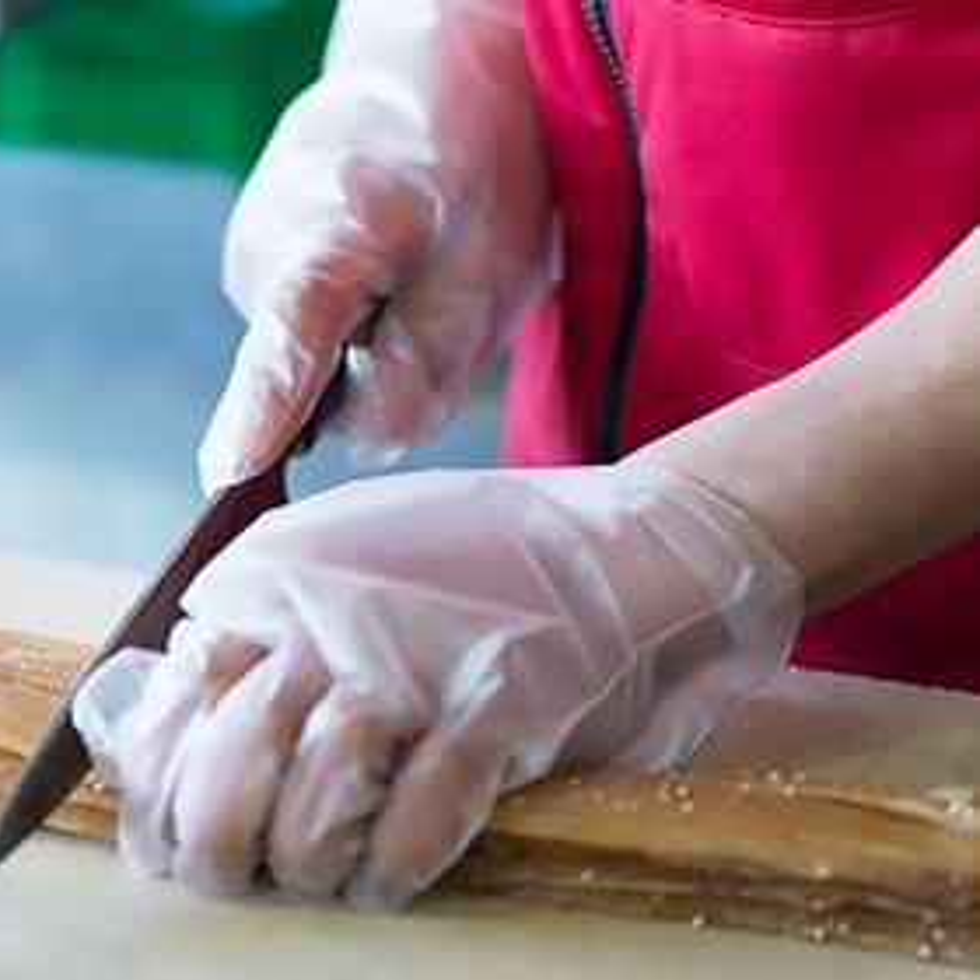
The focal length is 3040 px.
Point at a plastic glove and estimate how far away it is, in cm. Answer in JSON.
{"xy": [432, 670], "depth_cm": 68.9}
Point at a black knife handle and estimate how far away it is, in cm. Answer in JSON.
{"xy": [337, 379], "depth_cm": 88.9}
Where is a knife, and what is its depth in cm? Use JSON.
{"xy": [152, 624], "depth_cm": 73.7}
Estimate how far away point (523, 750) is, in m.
0.691
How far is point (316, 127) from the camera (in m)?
0.912
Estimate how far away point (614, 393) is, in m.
0.907
